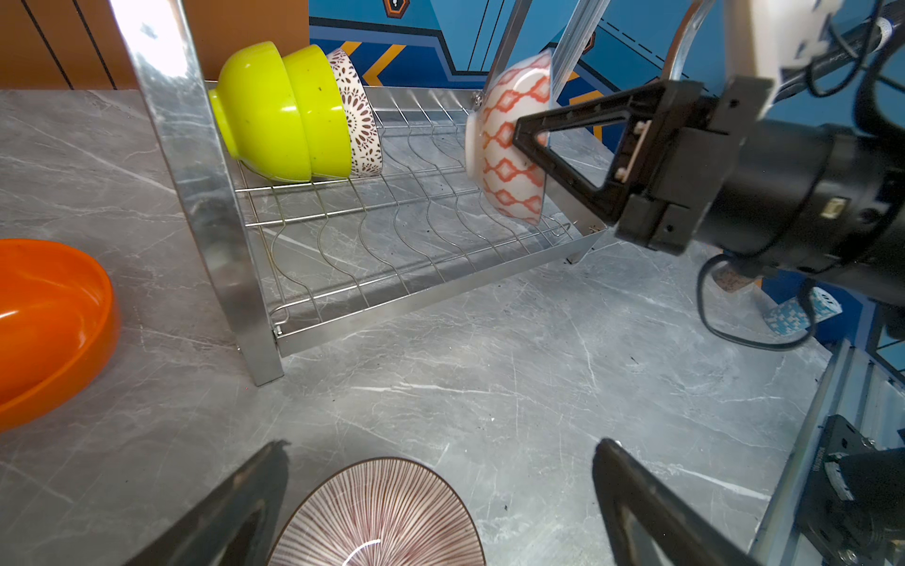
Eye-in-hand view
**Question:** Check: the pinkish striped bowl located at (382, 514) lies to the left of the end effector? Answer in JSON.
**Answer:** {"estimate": true}

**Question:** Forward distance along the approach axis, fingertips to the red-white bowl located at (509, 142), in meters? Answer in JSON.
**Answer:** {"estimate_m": 0.16}

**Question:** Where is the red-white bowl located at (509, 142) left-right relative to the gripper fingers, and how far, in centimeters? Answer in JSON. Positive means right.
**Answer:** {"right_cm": 4}

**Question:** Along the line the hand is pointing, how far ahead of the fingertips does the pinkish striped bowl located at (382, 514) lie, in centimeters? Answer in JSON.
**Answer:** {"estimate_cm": 5}

